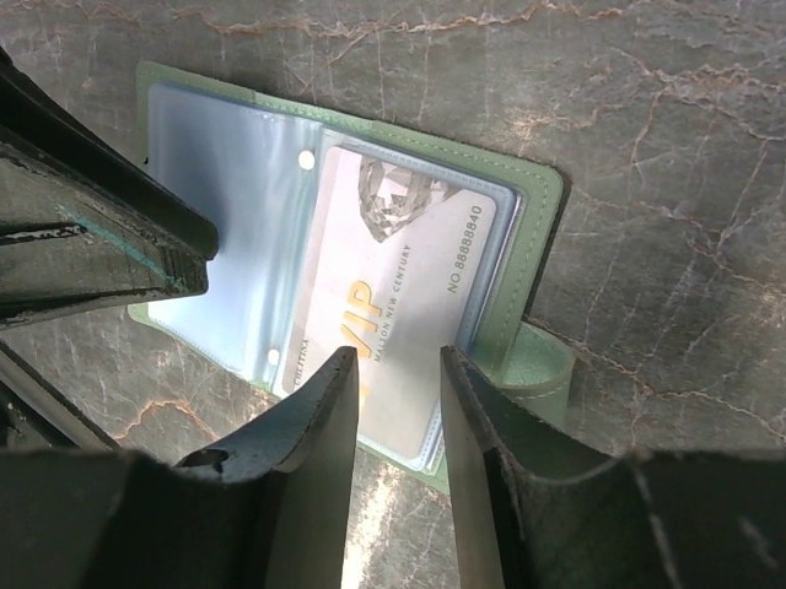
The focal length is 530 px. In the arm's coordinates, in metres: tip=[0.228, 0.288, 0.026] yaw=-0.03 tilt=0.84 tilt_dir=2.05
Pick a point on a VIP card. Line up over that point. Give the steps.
VIP card: pixel (402, 275)
Spot straight below the gripper: (415, 348)
Gap right in the picture ≈ -0.005 m
Gap up in the picture ≈ 0.023 m
Picture right, in the arm's axes = (cos(yaw), sin(yaw)) = (cos(-0.03), sin(-0.03)) = (1.000, -0.030)
Picture up, in the arm's axes = (-sin(yaw), cos(yaw)) = (0.030, 1.000)
Move = gap right × picture right + gap up × picture up = -0.005 × (1.000, -0.030) + 0.023 × (0.030, 1.000) = (-0.004, 0.023) m
Goal = tip + move = (0.228, 0.288) + (-0.004, 0.023) = (0.224, 0.311) m
Length of the move = √((-0.004)² + 0.023²) = 0.023 m
Lined up before the move (within 0.02 m)? 0.023 ≥ 0.02, so no
